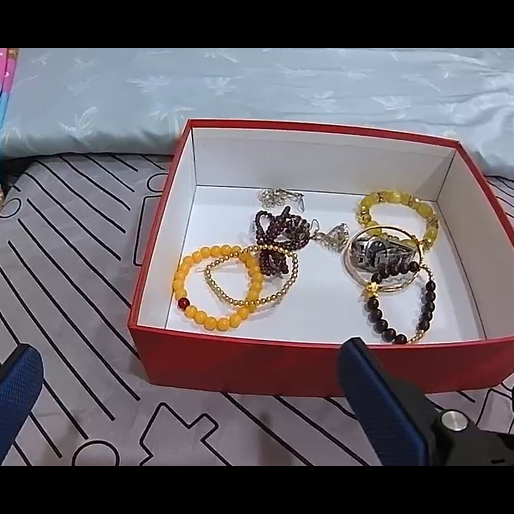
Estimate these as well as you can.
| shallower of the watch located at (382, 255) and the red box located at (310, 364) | The red box. |
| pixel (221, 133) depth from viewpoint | 0.284 metres. |
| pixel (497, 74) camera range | 0.518 metres. |
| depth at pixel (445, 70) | 0.479 metres. |
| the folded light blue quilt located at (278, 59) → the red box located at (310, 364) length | 0.390 metres. |
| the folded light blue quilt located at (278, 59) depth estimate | 0.430 metres. |
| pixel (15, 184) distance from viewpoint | 0.321 metres. |
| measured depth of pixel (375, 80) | 0.414 metres. |
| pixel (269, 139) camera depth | 0.287 metres. |
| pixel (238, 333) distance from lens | 0.232 metres. |
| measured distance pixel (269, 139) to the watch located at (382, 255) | 0.122 metres. |
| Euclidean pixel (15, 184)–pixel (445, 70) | 0.594 metres. |
